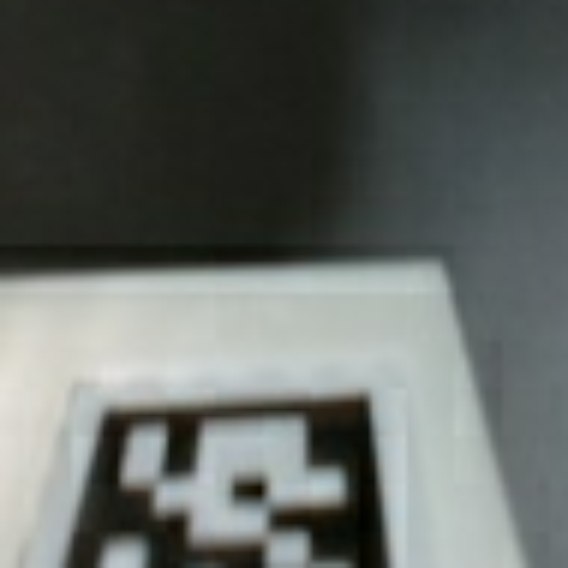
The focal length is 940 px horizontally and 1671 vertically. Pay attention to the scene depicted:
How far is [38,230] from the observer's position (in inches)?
4.39

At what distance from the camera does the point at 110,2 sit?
107 mm

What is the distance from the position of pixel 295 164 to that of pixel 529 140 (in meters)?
0.028

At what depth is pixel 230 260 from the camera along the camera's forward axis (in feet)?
0.370

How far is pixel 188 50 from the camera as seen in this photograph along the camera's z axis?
0.108 metres

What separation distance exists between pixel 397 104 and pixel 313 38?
11mm

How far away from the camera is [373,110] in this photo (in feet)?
0.359

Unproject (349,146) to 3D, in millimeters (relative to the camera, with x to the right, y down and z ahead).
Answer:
(8, -9, 110)

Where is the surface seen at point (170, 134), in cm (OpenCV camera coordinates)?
(-1.3, -1.0, 11.0)

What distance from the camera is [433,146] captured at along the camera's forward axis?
0.362 feet

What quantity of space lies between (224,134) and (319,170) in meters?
0.011

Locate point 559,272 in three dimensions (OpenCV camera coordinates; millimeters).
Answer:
(33, -1, 114)

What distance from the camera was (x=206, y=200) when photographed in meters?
0.111

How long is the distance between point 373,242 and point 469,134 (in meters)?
0.013

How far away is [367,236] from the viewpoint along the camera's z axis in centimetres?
11.2

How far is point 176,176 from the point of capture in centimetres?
11.0
